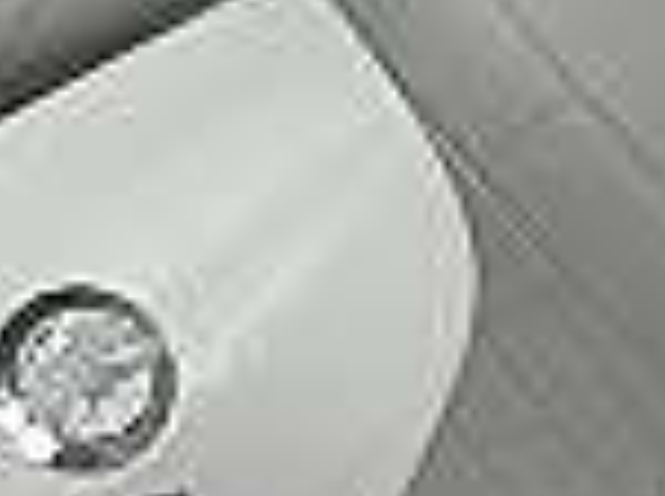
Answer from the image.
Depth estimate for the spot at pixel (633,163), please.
Depth: 43.3 centimeters.
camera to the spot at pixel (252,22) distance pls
That's 42.3 centimeters.
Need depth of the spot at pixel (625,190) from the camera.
Roughly 44.0 centimeters from the viewpoint.
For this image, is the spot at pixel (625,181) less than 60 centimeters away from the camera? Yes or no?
yes
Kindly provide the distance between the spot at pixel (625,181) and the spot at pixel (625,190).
I'd say 0.5 centimeters.
